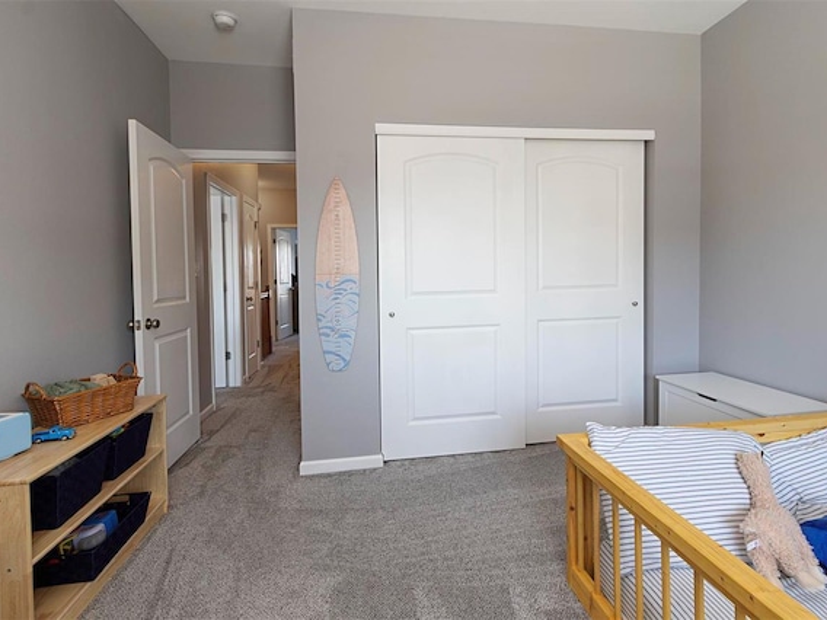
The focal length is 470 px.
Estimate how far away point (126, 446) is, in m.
1.911
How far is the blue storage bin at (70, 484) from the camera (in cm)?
152.4
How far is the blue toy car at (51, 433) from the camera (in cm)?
158.3
